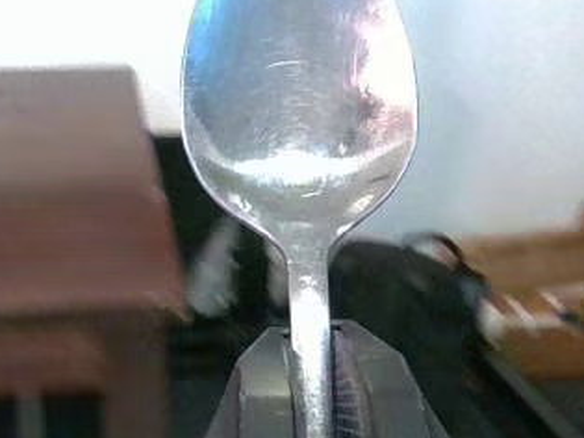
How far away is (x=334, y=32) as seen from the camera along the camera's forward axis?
0.132 m

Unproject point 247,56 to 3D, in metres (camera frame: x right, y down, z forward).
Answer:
(-0.008, -0.028, 0.130)

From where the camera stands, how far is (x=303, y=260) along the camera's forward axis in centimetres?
11.3

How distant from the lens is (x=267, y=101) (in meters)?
0.131

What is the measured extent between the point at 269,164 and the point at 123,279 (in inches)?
14.12

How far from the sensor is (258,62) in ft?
0.428

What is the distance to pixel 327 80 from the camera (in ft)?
0.430

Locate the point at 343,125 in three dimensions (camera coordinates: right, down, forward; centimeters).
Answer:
(0.8, -1.6, 12.9)

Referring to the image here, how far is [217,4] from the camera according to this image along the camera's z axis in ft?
0.422

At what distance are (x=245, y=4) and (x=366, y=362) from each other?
0.222 feet

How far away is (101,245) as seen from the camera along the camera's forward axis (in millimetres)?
506

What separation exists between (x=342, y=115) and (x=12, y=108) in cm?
77.6

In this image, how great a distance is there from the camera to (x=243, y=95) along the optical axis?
130mm

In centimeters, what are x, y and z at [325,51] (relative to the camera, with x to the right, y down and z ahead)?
(0.5, -2.9, 13.2)

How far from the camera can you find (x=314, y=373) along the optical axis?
9.3cm
